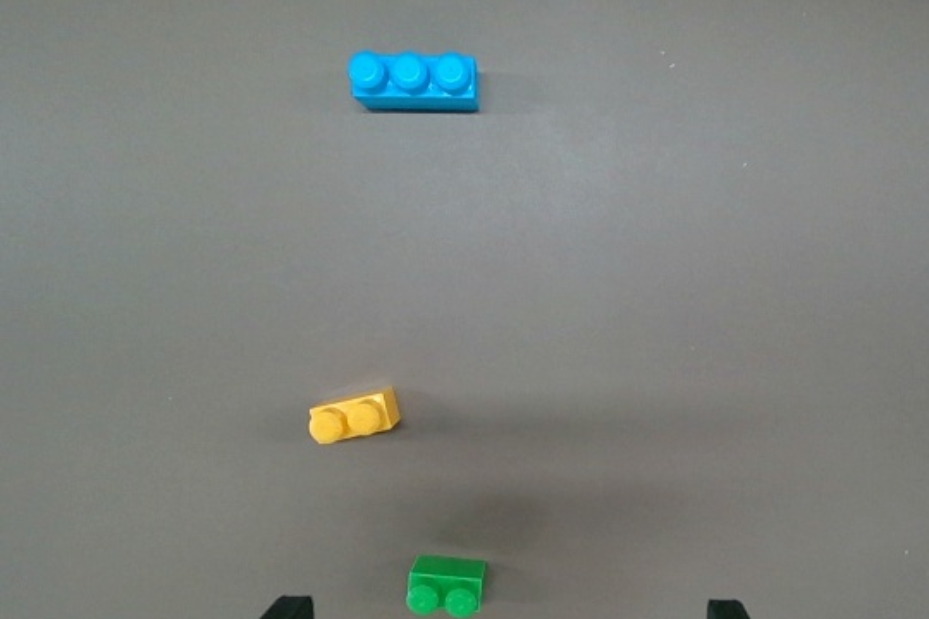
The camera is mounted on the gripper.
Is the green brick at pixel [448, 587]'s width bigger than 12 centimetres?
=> No
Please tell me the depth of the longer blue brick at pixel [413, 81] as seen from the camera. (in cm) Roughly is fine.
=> 50 centimetres from the camera.
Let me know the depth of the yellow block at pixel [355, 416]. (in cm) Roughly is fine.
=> 53 centimetres or so.
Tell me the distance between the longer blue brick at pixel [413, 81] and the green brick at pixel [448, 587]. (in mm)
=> 408 millimetres or so.
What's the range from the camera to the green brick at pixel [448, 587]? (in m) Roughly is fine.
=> About 0.56 metres from the camera.
